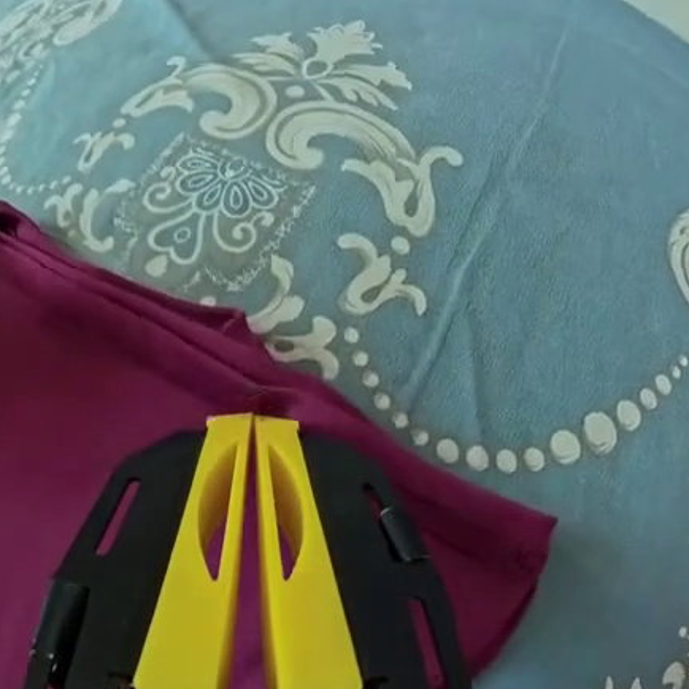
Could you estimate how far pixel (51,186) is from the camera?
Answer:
30 cm
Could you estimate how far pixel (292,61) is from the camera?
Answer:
33 cm
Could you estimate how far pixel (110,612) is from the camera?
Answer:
6 cm
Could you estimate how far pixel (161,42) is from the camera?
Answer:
36 cm
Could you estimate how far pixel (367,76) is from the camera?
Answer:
32 cm
